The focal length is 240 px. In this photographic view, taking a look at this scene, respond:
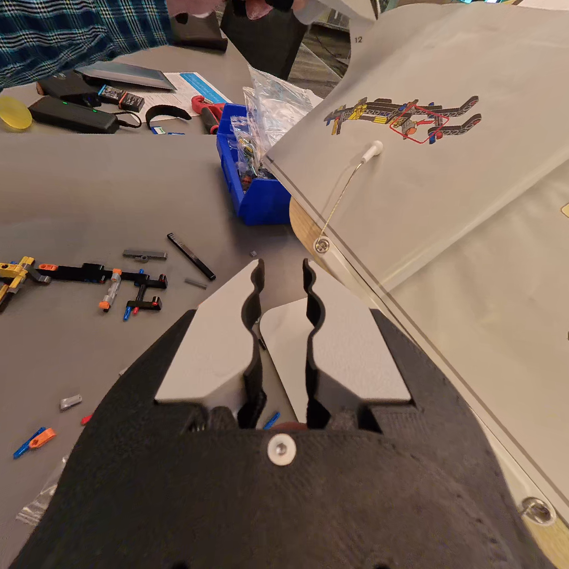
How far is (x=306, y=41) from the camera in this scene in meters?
3.690

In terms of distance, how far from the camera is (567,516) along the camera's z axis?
124mm

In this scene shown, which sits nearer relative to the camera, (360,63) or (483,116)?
(483,116)

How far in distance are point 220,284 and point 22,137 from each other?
1.391ft

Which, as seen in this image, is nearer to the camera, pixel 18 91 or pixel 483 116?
pixel 483 116

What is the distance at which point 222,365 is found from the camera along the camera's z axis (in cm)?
7.1

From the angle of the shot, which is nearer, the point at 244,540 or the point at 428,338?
the point at 244,540

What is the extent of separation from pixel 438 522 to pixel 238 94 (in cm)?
92.2

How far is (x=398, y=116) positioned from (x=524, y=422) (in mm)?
223

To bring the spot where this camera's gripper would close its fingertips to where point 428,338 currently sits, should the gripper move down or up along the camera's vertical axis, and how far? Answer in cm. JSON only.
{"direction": "down", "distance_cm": 5.1}

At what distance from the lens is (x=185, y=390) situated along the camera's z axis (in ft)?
0.211

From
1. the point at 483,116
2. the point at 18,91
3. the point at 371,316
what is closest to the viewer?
the point at 371,316

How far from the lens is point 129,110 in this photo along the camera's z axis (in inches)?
21.20

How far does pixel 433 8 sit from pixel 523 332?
265 millimetres

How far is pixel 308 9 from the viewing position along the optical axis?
22.3 centimetres

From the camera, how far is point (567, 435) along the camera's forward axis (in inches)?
5.06

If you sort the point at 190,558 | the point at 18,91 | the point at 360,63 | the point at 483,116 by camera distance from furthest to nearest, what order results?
the point at 18,91 → the point at 360,63 → the point at 483,116 → the point at 190,558

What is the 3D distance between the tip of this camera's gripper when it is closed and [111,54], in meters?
0.303

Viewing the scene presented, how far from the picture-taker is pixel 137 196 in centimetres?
39.6

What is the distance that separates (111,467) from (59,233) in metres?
0.403

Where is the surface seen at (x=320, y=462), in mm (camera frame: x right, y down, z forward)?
(7, 35, 47)

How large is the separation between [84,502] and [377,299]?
0.542 ft

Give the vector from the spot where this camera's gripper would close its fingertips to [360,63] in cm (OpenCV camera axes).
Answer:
(7.2, -19.8, 7.7)

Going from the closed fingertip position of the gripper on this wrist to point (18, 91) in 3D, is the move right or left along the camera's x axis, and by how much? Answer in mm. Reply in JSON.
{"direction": "left", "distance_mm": 536}

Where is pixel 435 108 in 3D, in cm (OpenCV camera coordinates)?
(11.0, -12.8, 17.4)

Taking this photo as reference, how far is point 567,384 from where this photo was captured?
131mm

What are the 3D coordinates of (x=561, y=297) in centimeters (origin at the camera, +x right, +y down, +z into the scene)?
(15.8, 0.7, 13.6)
